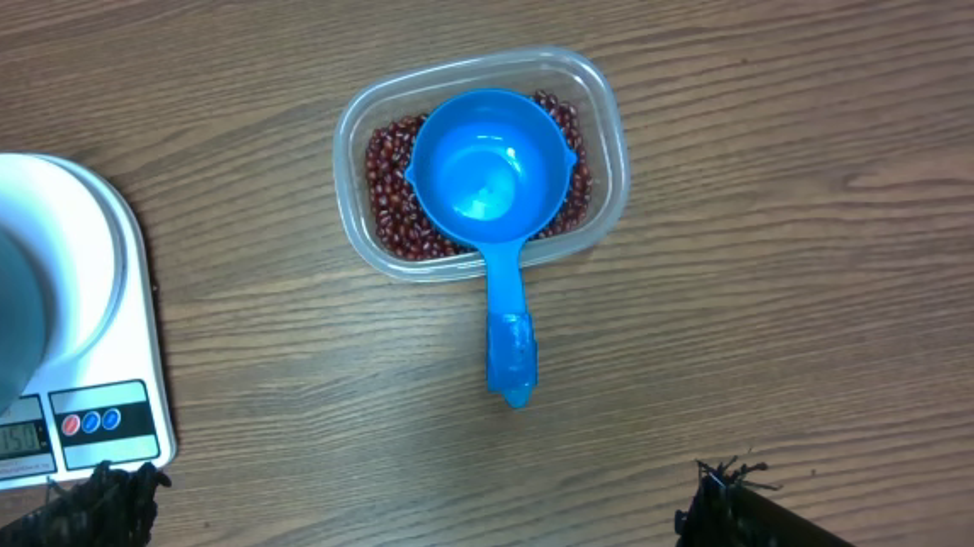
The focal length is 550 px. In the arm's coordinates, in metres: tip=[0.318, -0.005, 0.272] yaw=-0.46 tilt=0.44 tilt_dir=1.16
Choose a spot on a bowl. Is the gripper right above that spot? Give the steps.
Bowl: at (549, 68)
Going straight down, the gripper lands at: (436, 361)
Offset right in the picture ≈ 0.063 m
Offset up in the picture ≈ 0.170 m
Picture right, in the arm's axes = (cos(yaw), sin(yaw)) = (cos(-0.46), sin(-0.46)) = (0.896, -0.444)
Picture up, in the arm's axes = (-sin(yaw), cos(yaw)) = (0.444, 0.896)
Move = offset right · picture right + offset up · picture up = 0.063 · (0.896, -0.444) + 0.170 · (0.444, 0.896) = (0.132, 0.124) m
New position = tip + move = (0.318, -0.005) + (0.132, 0.124) = (0.450, 0.119) m
Distance to move = √(0.132² + 0.124²) = 0.181 m
Lined up (within 0.02 m)? 0.181 ≥ 0.02, so no
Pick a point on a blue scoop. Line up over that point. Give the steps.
Blue scoop: at (492, 155)
Going straight down, the gripper lands at: (436, 361)
Offset right in the picture ≈ 0.033 m
Offset up in the picture ≈ 0.129 m
Picture right, in the arm's axes = (cos(yaw), sin(yaw)) = (cos(-0.46), sin(-0.46)) = (0.896, -0.444)
Picture up, in the arm's axes = (-sin(yaw), cos(yaw)) = (0.444, 0.896)
Move = offset right · picture right + offset up · picture up = 0.033 · (0.896, -0.444) + 0.129 · (0.444, 0.896) = (0.087, 0.101) m
New position = tip + move = (0.318, -0.005) + (0.087, 0.101) = (0.405, 0.096) m
Distance to move = √(0.087² + 0.101²) = 0.133 m
Already lined up (within 0.02 m)? 0.133 ≥ 0.02, so no
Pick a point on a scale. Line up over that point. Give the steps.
Scale: at (87, 417)
Going straight down, the gripper lands at: (436, 361)
Offset right in the picture ≈ -0.233 m
Offset up in the picture ≈ -0.039 m
Picture right, in the arm's axes = (cos(yaw), sin(yaw)) = (cos(-0.46), sin(-0.46)) = (0.896, -0.444)
Picture up, in the arm's axes = (-sin(yaw), cos(yaw)) = (0.444, 0.896)
Move = offset right · picture right + offset up · picture up = -0.233 · (0.896, -0.444) + (-0.039) · (0.444, 0.896) = (-0.226, 0.069) m
New position = tip + move = (0.318, -0.005) + (-0.226, 0.069) = (0.092, 0.064) m
Distance to move = √((-0.226)² + 0.069²) = 0.236 m
Already lined up (within 0.02 m)? 0.236 ≥ 0.02, so no
